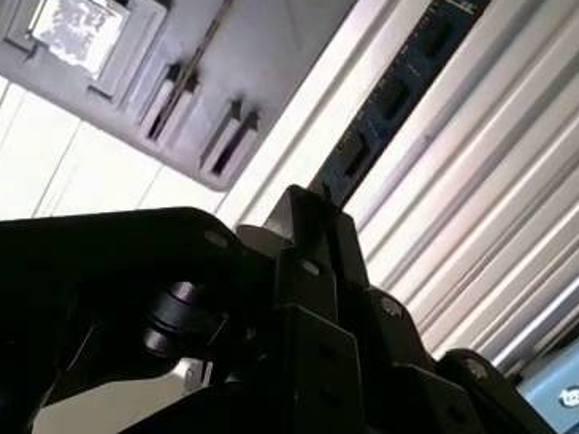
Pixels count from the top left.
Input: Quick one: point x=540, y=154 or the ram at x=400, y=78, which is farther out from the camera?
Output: I'd go with point x=540, y=154.
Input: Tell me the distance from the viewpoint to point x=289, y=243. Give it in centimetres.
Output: About 13.4 centimetres.
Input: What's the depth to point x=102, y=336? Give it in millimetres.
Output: I'd say 96 millimetres.
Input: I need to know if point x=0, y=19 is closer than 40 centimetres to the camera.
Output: Yes
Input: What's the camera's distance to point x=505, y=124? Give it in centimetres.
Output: 34.5 centimetres.
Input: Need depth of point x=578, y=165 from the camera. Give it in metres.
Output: 0.359 metres from the camera.
